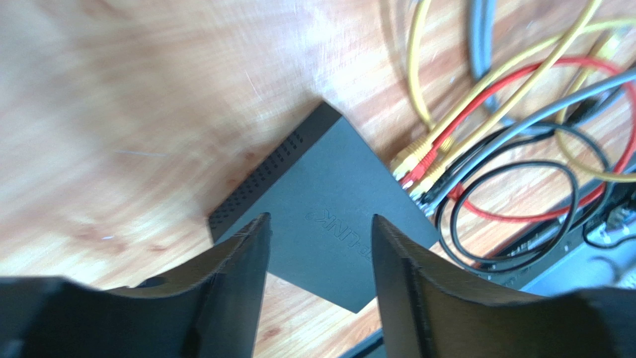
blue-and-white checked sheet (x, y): Blue-and-white checked sheet not found.
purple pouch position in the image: Not in view.
more distant: the spot at (455, 239) or the spot at (23, 16): The spot at (455, 239).
